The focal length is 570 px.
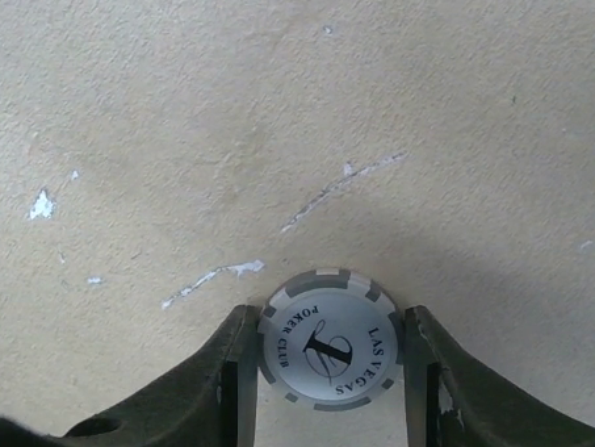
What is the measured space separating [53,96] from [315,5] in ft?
0.216

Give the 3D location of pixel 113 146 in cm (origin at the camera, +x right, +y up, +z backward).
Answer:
(-4.5, 1.9, -14.4)

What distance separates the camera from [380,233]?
144mm

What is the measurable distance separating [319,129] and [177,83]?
0.035 metres

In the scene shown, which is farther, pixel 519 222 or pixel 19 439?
pixel 519 222

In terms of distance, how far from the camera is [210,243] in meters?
0.149

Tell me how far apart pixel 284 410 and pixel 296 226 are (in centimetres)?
5.5

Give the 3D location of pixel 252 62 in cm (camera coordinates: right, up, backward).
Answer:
(-1.0, 3.7, -13.5)

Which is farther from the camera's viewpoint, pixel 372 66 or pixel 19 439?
pixel 372 66

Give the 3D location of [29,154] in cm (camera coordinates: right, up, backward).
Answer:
(-6.6, 1.7, -14.7)

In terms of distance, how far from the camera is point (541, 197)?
0.138 metres

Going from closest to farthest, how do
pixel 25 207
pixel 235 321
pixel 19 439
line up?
pixel 19 439 → pixel 235 321 → pixel 25 207

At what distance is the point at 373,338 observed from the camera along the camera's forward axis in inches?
5.64

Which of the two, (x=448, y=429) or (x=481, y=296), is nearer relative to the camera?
(x=448, y=429)

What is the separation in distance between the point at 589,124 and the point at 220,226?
0.306ft

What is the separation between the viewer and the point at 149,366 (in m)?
0.161

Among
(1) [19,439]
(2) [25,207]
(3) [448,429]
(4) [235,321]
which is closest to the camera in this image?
(1) [19,439]

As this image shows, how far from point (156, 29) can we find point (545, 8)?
0.288ft

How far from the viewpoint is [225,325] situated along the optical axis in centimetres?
12.6

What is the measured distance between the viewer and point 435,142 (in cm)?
13.7

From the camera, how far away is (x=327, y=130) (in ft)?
0.453

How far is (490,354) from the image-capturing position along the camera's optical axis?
5.95 inches

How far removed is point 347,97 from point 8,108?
0.267 feet
